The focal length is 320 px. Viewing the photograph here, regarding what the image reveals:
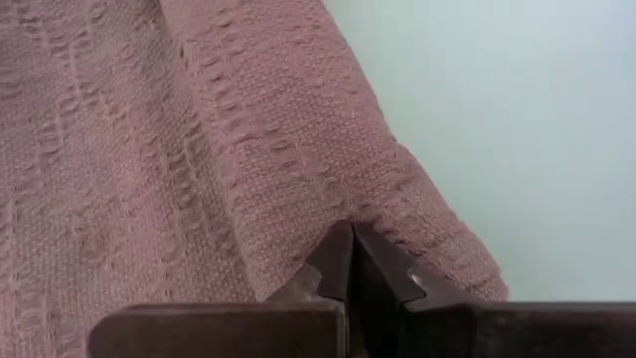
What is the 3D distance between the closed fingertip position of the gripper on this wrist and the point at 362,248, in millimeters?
23

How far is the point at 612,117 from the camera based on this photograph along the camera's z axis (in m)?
0.120

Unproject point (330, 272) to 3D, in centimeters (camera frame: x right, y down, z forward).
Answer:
(0.2, 2.0, 7.0)

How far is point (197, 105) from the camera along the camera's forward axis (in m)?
0.114

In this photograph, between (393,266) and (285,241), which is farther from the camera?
(285,241)

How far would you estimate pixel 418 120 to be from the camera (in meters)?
0.126

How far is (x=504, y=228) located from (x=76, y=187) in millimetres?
165

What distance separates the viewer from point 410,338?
0.055 m

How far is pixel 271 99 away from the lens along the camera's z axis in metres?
0.109

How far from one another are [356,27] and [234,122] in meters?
0.069

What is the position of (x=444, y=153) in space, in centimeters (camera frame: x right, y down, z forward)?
(4.7, -1.1, 12.3)

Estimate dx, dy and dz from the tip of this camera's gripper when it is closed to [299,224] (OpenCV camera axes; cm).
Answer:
(-1.7, -0.6, -0.7)

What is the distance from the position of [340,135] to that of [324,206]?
0.023 m

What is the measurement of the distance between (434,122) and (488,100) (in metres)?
0.023

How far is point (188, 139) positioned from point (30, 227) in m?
0.071

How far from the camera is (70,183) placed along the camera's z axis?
127mm

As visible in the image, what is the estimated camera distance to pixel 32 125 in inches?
5.23

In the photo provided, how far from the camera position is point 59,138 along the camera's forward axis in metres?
0.131

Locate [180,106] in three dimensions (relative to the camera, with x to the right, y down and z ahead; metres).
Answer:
(-0.056, -0.030, 0.127)

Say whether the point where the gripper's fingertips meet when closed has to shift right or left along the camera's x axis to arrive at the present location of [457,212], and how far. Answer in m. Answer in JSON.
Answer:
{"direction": "right", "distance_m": 0.041}

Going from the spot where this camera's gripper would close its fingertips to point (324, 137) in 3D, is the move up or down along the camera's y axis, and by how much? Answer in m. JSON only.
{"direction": "up", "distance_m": 0.033}

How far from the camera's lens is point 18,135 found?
132 mm

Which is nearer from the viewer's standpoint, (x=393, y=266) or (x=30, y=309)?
(x=393, y=266)

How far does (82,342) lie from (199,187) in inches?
2.66
